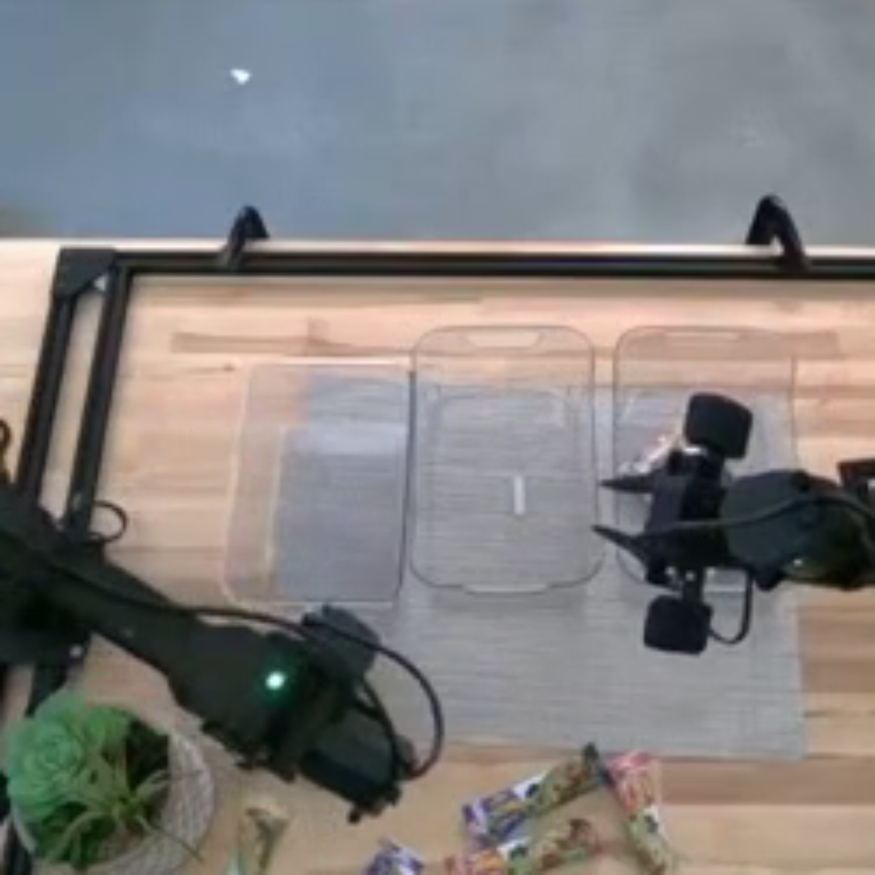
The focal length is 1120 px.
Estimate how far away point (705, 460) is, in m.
0.82
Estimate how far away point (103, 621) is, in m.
0.67
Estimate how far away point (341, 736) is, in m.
0.76
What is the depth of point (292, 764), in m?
0.75
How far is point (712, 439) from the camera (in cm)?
80.4
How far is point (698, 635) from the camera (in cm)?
81.4
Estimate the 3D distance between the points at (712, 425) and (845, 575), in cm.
14.1
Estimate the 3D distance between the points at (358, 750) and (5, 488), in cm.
28.4
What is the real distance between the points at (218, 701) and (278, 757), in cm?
7.2
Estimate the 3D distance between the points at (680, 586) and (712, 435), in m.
0.11
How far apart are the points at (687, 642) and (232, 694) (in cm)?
31.9
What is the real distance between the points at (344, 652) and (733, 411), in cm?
35.0
